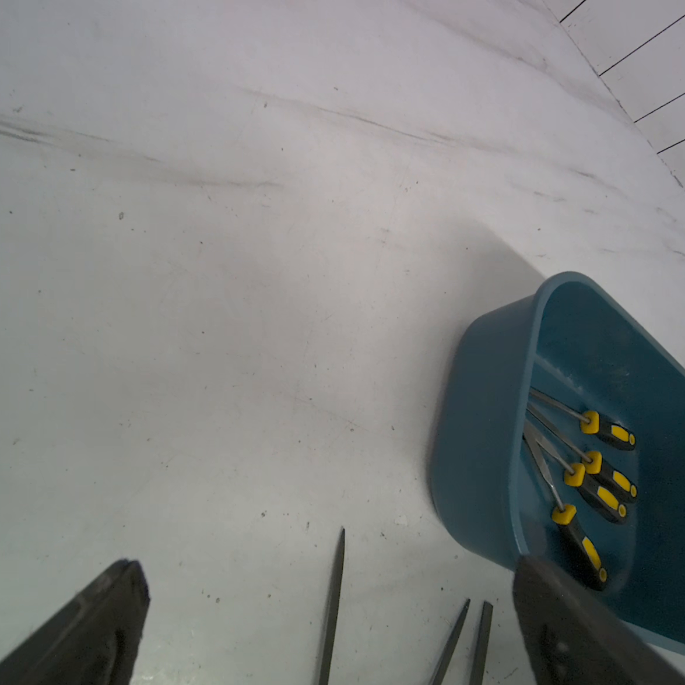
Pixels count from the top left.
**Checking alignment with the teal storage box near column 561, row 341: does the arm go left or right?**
right

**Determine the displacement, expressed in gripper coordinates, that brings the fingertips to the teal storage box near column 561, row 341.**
right: 17.1 cm; down: 3.0 cm; forward: 18.5 cm

